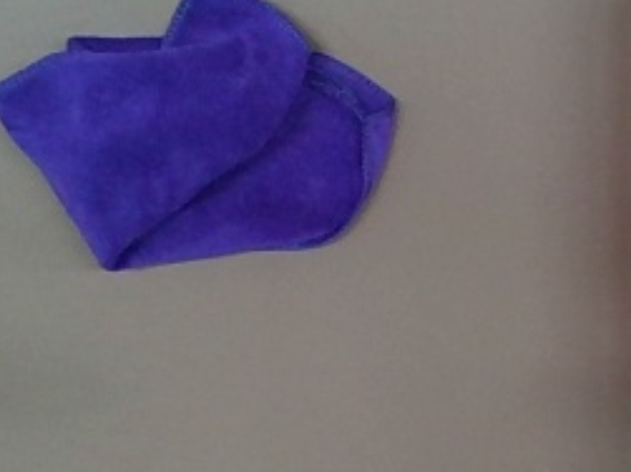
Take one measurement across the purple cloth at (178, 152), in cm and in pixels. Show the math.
Real size ≈ 17.1 cm
Edges: (71, 218), (333, 59)
Size in pixels = √((333 - 71)² + (218 - 59)²) = 306 px
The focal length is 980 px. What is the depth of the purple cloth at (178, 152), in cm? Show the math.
Distance = focal length · real size / size in pixels = 980 · 17.1 / 306 = 54.8 cm
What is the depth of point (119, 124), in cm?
52.1
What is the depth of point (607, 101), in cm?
56.5
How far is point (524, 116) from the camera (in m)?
0.567
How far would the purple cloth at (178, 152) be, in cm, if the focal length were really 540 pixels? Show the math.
Distance = focal length · real size / size in pixels = 540 · 17.1 / 306 = 30.2 cm
